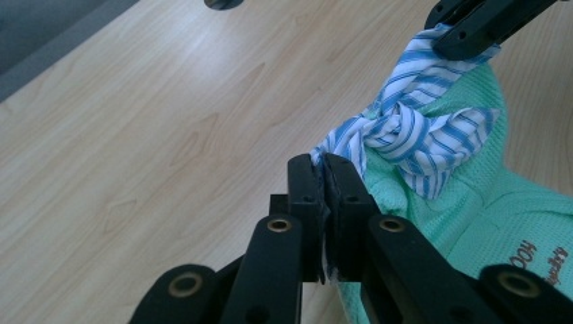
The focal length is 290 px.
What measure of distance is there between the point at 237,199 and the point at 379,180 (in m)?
0.131

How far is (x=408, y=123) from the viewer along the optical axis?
0.102 metres

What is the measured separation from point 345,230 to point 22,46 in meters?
1.543

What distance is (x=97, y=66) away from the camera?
0.973ft

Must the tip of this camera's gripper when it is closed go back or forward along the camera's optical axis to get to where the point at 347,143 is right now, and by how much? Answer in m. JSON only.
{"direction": "back", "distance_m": 0.018}

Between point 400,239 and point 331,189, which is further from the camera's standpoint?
point 331,189

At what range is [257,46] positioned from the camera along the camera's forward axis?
29.9cm

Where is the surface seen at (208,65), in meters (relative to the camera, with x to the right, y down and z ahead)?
(-0.077, -0.096, 0.290)

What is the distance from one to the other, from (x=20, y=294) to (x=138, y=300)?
8.4cm

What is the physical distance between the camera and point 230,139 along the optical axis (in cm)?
25.0

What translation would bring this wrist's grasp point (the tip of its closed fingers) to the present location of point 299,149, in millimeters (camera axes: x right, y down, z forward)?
(1, -18, 130)

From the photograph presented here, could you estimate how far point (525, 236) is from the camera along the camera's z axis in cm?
19.0

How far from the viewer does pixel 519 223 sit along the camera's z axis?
0.634 ft

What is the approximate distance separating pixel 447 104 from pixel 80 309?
9.91 inches

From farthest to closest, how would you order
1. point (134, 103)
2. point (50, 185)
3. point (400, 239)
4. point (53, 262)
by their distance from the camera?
point (134, 103)
point (50, 185)
point (53, 262)
point (400, 239)

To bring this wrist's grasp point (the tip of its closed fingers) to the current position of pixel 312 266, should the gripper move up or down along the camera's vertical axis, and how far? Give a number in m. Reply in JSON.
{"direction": "down", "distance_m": 0.021}

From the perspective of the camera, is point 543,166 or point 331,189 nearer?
point 331,189

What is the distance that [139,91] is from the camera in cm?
27.9

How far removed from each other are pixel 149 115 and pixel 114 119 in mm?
32

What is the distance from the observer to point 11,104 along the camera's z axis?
279 millimetres

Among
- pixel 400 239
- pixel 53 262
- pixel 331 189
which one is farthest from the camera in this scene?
pixel 53 262

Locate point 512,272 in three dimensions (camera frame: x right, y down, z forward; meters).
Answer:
(0.043, 0.021, 0.056)

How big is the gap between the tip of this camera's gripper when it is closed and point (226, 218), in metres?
0.124

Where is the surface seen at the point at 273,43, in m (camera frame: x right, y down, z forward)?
(-0.013, -0.121, 0.300)

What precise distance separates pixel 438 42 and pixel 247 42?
21.4cm

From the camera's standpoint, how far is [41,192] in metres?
0.236

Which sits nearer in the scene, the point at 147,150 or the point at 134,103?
the point at 147,150
